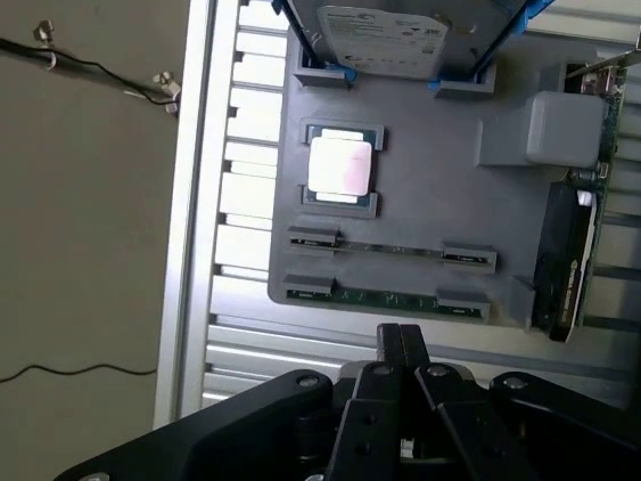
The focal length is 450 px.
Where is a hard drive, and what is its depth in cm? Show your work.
Position in the image: (391, 5)
Endpoints: (273, 3), (540, 10)
Size in the image = √((540 - 273)² + (10 - 3)²) = 267 px
Physical size ≈ 11.2 cm
Depth = focal length · physical size / size in the image = 450 · 11.2 / 267 = 18.9 cm
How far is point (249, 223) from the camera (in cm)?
34.1
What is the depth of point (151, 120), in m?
1.147
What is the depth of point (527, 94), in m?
0.314
